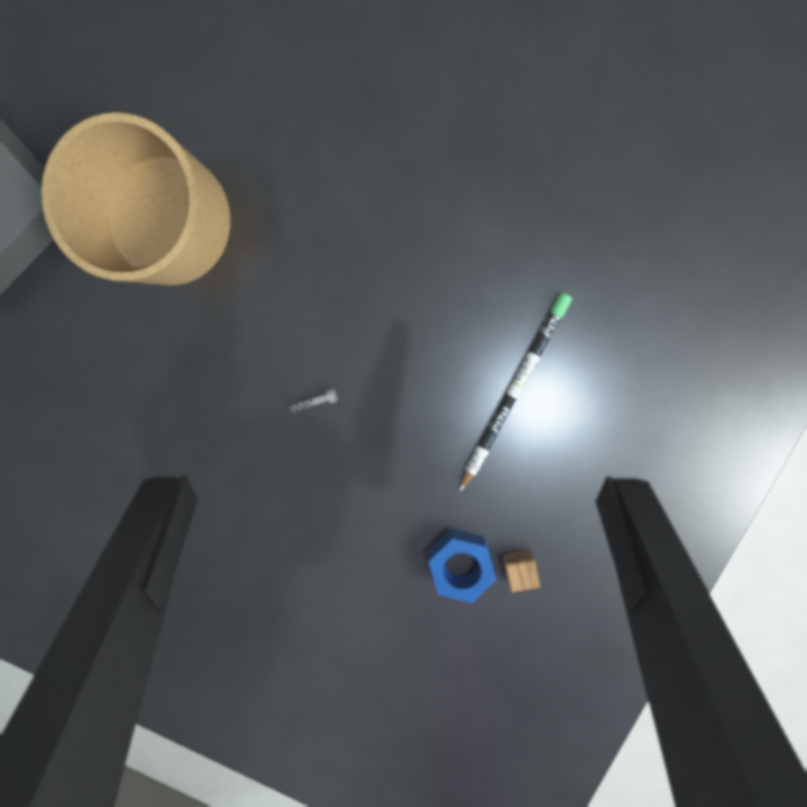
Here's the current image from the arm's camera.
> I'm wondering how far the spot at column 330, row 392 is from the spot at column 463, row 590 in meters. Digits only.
0.153
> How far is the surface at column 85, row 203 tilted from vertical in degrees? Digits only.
3
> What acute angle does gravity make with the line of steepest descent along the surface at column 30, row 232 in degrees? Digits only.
1
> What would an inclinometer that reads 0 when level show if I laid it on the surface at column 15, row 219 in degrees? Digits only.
0
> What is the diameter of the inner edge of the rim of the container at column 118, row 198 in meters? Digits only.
0.082
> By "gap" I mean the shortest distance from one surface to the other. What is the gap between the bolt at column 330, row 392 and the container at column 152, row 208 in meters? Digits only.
0.103
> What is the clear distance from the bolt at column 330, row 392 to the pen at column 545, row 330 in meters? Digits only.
0.095
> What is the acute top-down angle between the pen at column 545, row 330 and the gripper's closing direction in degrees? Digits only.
63
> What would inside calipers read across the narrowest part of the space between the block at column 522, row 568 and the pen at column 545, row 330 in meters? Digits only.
0.053
